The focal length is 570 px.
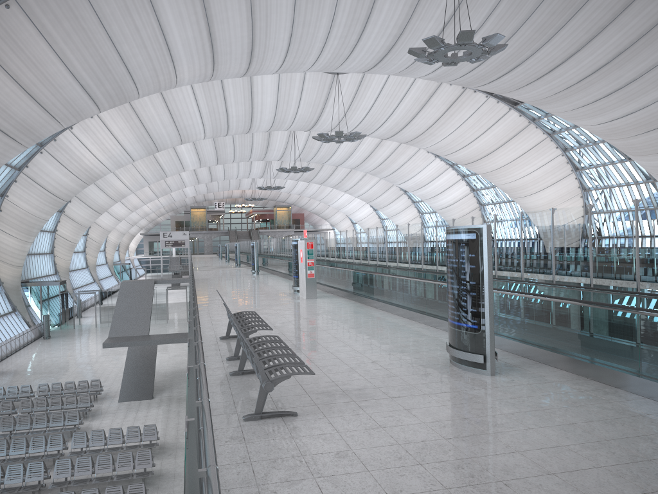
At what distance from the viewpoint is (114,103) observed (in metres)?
29.7

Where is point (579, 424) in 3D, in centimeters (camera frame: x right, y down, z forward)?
(226, 161, 515)

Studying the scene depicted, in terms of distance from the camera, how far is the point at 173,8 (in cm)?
2432

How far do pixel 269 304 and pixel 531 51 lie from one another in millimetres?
22850

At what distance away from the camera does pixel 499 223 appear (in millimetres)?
11734

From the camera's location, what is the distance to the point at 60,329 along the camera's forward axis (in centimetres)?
4837

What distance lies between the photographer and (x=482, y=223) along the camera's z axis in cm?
1240

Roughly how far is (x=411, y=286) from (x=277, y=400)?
6.71 meters

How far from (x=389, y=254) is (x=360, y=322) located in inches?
254

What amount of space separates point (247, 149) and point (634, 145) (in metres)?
39.4

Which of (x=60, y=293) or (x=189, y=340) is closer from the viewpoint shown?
(x=189, y=340)

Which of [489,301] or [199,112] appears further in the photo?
[199,112]

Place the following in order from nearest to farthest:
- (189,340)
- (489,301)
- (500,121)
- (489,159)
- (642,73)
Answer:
(189,340)
(489,301)
(642,73)
(500,121)
(489,159)

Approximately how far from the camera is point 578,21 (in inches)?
1132

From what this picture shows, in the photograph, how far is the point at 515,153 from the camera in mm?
50323

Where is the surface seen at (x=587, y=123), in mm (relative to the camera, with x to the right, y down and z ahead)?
(17105, -8181, 37687)

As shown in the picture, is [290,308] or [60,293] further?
[60,293]

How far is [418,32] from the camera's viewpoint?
29242 mm

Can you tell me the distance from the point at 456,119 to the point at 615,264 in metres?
41.3

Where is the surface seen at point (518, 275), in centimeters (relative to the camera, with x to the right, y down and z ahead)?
(370, 56, 1110)

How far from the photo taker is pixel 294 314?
13.9m

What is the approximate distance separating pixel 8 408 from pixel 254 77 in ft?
88.3

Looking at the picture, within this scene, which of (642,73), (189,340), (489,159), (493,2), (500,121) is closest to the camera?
(189,340)
